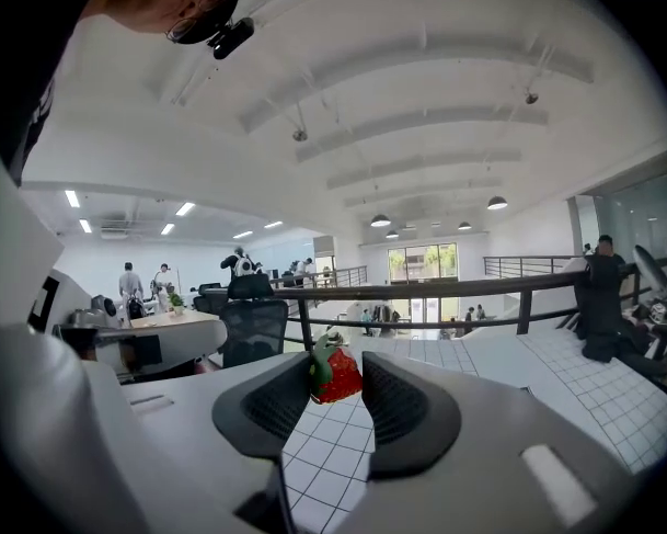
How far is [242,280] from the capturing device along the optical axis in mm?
1112

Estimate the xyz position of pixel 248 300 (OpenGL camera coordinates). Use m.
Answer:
(-0.633, -0.251, -1.137)

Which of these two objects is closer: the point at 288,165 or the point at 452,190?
the point at 288,165

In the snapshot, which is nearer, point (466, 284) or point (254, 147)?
point (466, 284)

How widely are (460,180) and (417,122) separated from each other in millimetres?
2849

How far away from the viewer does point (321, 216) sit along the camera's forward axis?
4646 millimetres

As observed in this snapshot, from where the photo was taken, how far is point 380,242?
6.526 metres

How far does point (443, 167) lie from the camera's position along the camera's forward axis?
350.6 cm

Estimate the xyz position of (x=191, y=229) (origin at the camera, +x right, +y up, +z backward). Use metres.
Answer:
(-4.744, 1.243, -4.469)

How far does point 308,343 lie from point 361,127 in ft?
12.086

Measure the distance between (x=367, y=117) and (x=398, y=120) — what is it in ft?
1.968

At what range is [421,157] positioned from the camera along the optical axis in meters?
3.442

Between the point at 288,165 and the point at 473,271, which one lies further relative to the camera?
the point at 473,271

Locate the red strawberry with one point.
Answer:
(336, 374)

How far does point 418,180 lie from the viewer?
4.279 meters

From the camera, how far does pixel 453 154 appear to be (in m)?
3.102

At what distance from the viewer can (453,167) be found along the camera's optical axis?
11.173 ft

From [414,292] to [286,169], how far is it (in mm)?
3756
